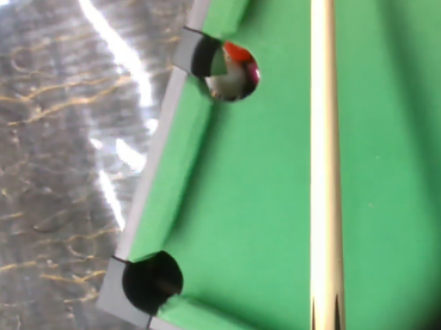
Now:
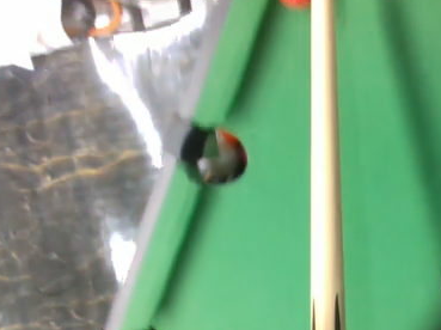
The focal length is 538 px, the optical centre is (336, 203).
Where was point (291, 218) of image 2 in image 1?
[305, 133]
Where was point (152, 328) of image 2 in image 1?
[164, 252]
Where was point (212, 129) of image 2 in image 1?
[221, 43]
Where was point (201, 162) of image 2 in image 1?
[208, 79]
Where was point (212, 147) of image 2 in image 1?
[219, 64]
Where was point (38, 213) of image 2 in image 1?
[29, 146]
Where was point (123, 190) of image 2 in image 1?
[119, 118]
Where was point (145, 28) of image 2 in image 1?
out of view
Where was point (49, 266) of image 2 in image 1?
[43, 201]
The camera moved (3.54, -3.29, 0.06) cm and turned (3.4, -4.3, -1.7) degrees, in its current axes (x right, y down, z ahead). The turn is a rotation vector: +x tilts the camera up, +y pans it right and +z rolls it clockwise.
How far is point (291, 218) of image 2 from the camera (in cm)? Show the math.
Same point in image 1: (305, 133)
Lens distortion: small
With the camera's turn undone = (305, 133) rotated by (-3.4, 4.3, 1.7) degrees = (347, 165)
Disparity in x = 347 − 291 = 56 px
Pixels from centre = 347 − 336 = 11 px
Depth = (focal length × move right − pixels from centre × move ahead) / disparity = (538 × 3.54 − 11 × 0.06) / 56 = (1904.52 − 0.66) / 56 = 1903.86 / 56 = 34.0 cm
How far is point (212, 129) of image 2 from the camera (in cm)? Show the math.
Same point in image 1: (221, 43)
Lens distortion: small
With the camera's turn undone = (221, 43) rotated by (-3.4, 4.3, 1.7) degrees = (268, 76)
Disparity in x = 268 − 212 = 56 px
Pixels from centre = 268 − 336 = -68 px
Depth = (focal length × move right − pixels from centre × move ahead) / disparity = (538 × 3.54 − (-68) × 0.06) / 56 = (1904.52 − (-4.08)) / 56 = 1908.6 / 56 = 34.1 cm
